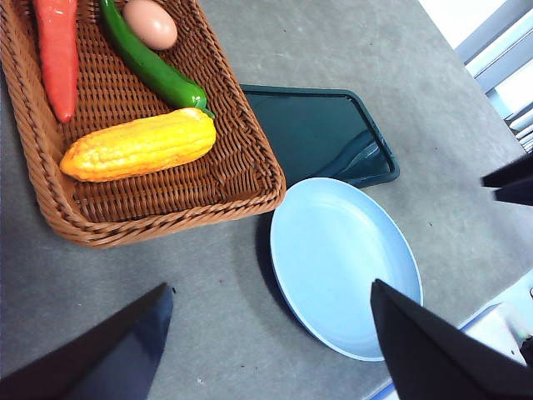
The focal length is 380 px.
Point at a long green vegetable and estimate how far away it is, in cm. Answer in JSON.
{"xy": [150, 67], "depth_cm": 37.4}
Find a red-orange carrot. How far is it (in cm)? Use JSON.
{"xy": [57, 50], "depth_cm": 31.8}
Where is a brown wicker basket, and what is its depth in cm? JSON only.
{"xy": [171, 223], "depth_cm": 27.0}
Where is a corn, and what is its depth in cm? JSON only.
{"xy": [137, 146], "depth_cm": 29.6}
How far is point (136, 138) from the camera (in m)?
0.297
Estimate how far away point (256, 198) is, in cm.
32.3
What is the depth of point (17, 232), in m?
0.279
